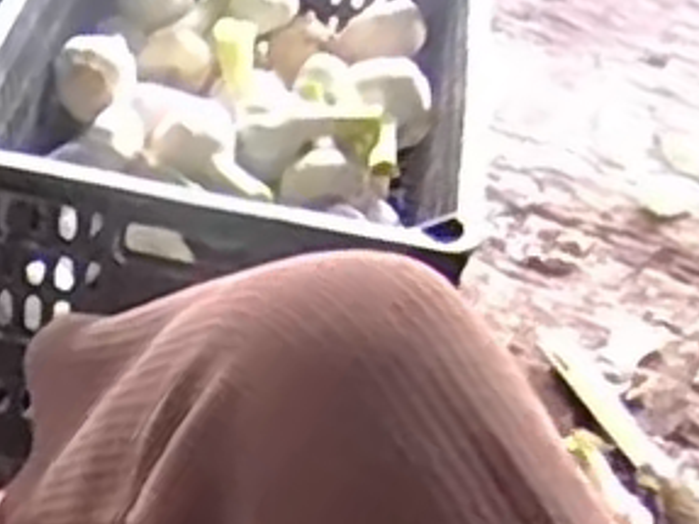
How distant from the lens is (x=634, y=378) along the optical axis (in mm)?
991

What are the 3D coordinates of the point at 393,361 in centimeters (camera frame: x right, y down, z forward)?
(1.4, 3.4, 49.4)

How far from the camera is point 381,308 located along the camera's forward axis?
1.657 feet

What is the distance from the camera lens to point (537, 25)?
132.8 centimetres

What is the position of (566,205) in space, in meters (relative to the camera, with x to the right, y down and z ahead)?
(0.163, -0.044, 1.113)

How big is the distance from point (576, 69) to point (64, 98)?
0.519 m

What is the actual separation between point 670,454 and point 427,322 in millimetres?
473

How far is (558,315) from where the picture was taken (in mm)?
1027

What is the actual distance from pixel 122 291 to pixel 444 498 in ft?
1.132

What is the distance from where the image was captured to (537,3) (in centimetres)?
135.7

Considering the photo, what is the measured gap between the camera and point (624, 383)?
989 mm

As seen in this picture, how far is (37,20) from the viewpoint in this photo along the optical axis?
2.885ft

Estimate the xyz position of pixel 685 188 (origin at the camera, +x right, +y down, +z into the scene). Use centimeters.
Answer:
(25.7, -5.8, 114.0)

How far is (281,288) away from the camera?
519mm

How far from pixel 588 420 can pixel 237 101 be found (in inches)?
12.27

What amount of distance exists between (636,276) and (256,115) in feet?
1.065

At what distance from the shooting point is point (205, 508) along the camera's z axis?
494 millimetres
